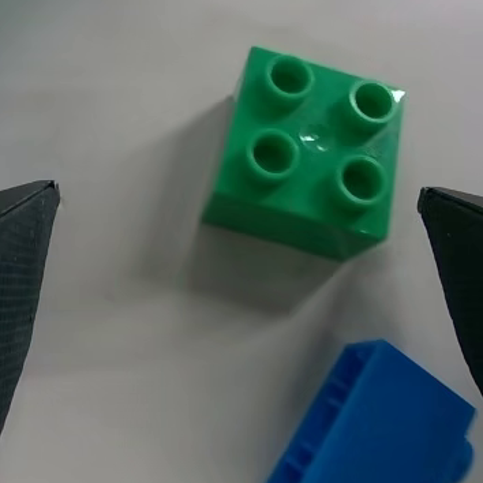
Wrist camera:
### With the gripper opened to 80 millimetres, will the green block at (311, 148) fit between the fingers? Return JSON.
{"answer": true}

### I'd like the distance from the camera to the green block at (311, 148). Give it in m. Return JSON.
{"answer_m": 0.103}

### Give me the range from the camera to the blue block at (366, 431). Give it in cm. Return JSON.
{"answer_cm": 9.1}

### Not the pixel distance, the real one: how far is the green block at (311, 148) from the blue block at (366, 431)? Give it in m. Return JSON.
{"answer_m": 0.051}

